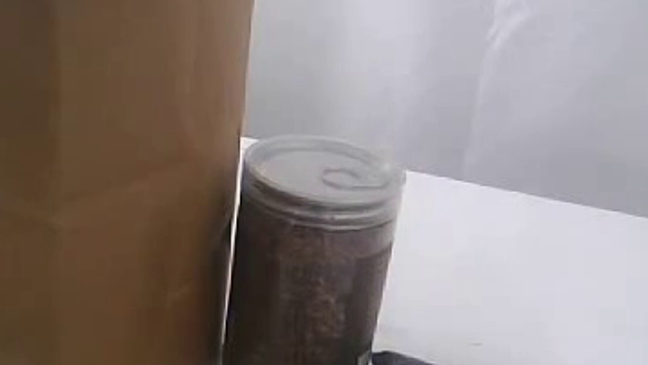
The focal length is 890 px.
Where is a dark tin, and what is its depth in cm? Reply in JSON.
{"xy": [309, 280], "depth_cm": 39.5}
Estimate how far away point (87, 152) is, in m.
0.306
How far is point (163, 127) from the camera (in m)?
0.347
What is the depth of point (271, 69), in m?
0.816
